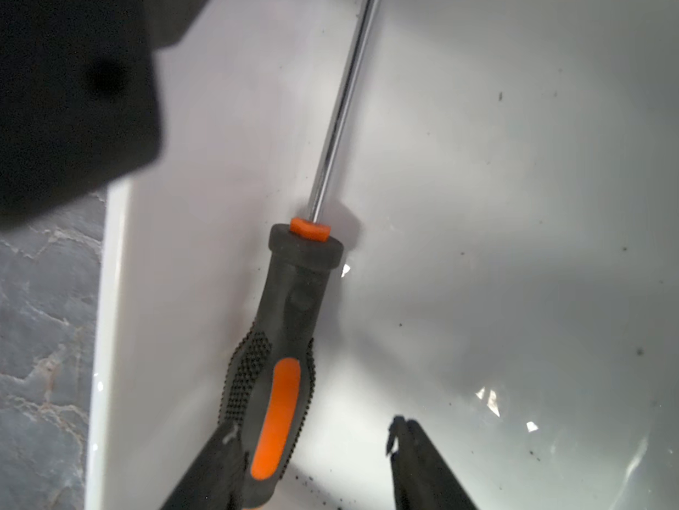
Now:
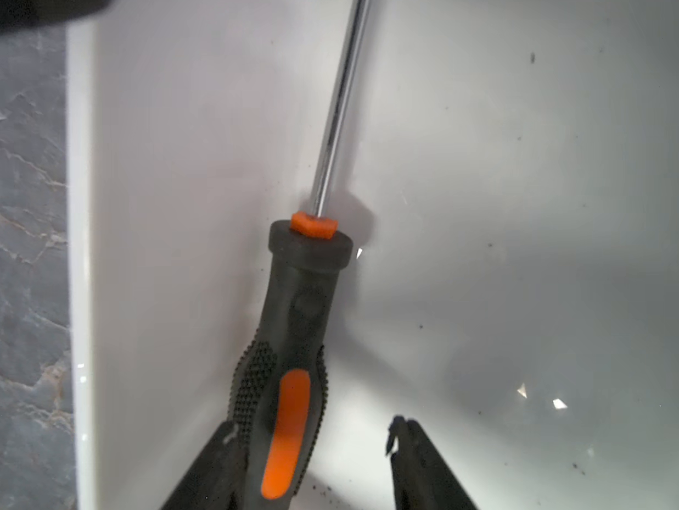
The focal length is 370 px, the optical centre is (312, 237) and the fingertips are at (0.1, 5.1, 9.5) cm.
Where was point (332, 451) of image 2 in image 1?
[315, 441]
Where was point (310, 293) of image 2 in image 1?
[304, 289]
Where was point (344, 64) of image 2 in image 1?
[343, 90]
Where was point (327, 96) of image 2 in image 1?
[327, 117]
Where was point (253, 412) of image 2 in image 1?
[247, 396]
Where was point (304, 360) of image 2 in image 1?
[296, 350]
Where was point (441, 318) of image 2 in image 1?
[420, 318]
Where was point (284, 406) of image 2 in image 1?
[276, 393]
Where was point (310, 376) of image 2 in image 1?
[301, 366]
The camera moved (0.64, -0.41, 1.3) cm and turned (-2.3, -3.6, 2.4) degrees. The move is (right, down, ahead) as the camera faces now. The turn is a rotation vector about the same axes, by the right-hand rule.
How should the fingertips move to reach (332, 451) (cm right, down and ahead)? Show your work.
Match in image 1: (315, 441)
Lens distortion: small
Without the rotation = (315, 441) rotated by (2.3, 3.6, -2.4) degrees = (346, 422)
Shift in y = 422 - 451 = -29 px
Pixels from centre = 422 - 237 = 185 px
Depth = (focal length · move down - pixels from centre · move ahead) / shift = (370 · (-0.41) - 185 · 1.3) / (-29) = (-151.7 - 240.5) / (-29) = -392.2 / (-29) = 13.5 cm
Right of the camera ≈ 0.7 cm
Down from the camera ≈ 7.3 cm
From the fingertips = (right, down, depth) - fingertips = (0.7, 7.3, 13.5) - (0.1, 5.1, 9.5) = (0.6, 2.2, 4.0) cm
Is that point where the fingertips would close? no
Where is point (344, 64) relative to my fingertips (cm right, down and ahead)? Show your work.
Match in image 1: (343, 90)
Lens distortion: small
Without the rotation = (343, 90) rotated by (2.3, 3.6, -2.4) degrees = (361, 70)
Shift in x = 361 - 344 = 17 px
Pixels from centre = 361 - 312 = 49 px
Depth = (focal length · move right - pixels from centre · move ahead) / shift = (370 · 0.64 - 49 · 1.3) / 17 = (236.8 - 63.7) / 17 = 173.1 / 17 = 10.2 cm
Right of the camera ≈ 0.9 cm
Down from the camera ≈ -4.4 cm
From the fingertips = (right, down, depth) - fingertips = (0.9, -4.4, 10.2) - (0.1, 5.1, 9.5) = (0.8, -9.5, 0.7) cm
Is that point where the fingertips would close? no
